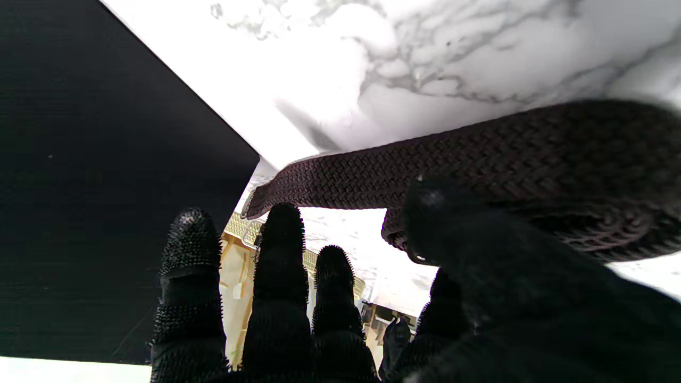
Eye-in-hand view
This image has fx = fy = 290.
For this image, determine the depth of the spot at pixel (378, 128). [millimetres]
Maybe 136 millimetres.
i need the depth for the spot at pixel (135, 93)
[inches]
It's about 5.3 inches away.
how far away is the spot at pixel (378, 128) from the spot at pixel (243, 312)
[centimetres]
It's about 94.2 centimetres.
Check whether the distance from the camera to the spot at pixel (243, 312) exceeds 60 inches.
No.
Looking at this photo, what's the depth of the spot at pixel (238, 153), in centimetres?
19.6 centimetres from the camera.
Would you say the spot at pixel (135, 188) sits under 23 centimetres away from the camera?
Yes.
